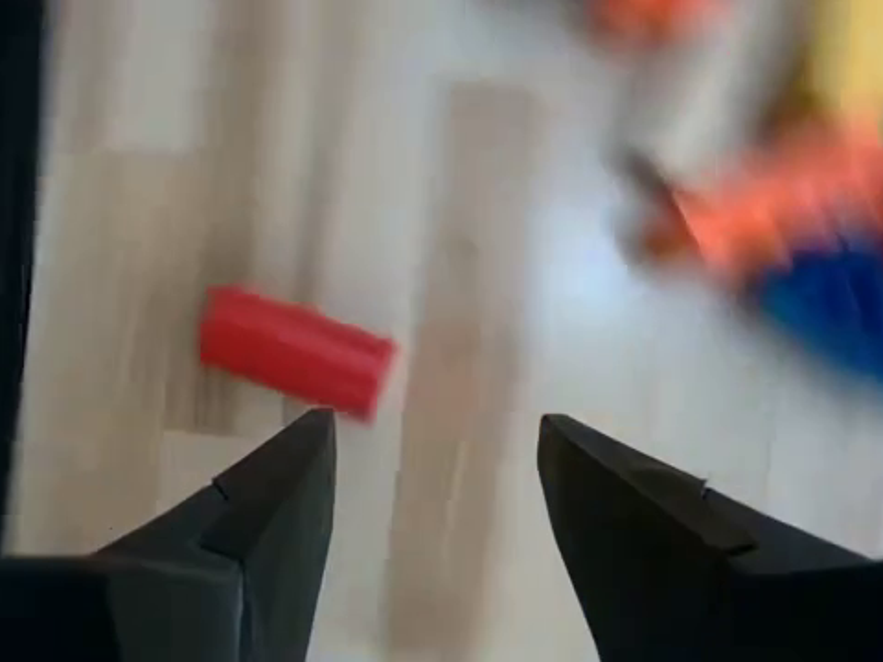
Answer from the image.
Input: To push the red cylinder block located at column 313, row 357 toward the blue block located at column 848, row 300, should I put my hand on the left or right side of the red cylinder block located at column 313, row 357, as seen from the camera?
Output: left
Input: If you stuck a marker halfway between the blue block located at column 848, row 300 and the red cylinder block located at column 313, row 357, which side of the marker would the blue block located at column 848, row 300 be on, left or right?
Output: right
